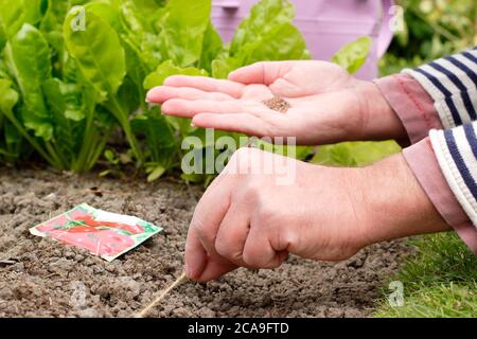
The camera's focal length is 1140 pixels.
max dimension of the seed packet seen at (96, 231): 0.12m
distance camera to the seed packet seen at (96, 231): 1.03m
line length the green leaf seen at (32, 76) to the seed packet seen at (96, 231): 0.25m
